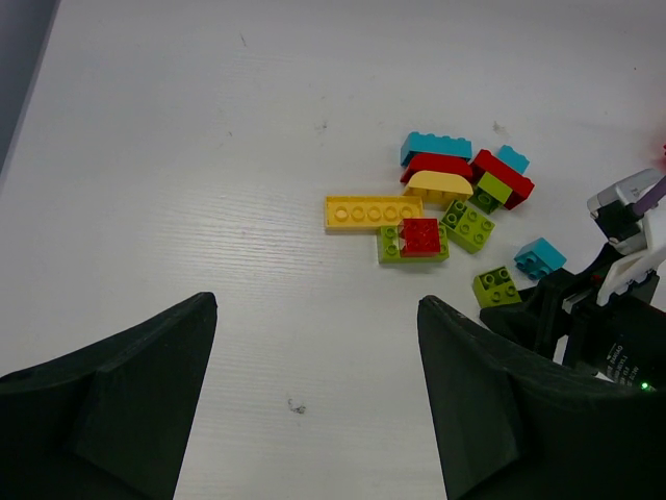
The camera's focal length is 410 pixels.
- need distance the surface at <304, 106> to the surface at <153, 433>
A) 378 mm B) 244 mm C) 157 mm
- A
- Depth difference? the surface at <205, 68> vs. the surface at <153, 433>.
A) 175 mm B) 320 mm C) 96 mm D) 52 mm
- B
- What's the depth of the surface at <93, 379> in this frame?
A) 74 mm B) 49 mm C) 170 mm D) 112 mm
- A
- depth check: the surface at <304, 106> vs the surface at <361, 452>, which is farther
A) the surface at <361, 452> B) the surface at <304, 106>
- B
